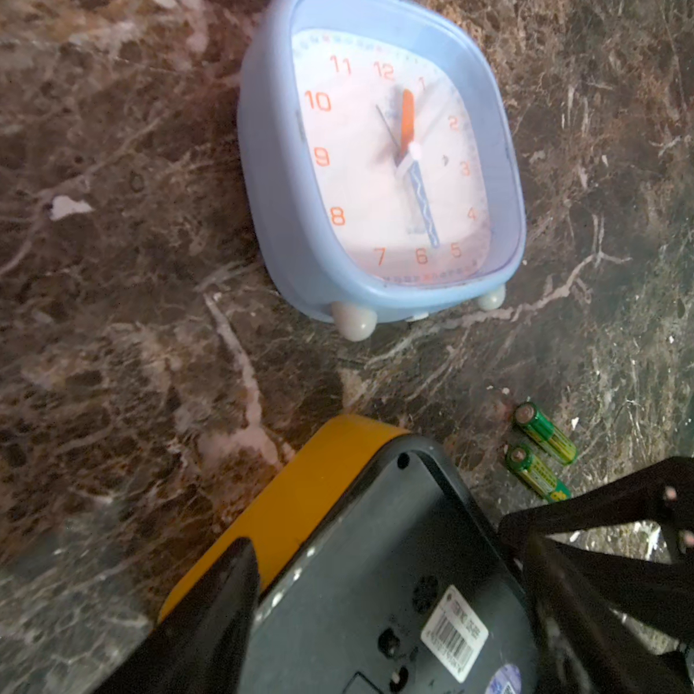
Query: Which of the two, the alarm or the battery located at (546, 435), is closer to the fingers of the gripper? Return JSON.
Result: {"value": "alarm"}
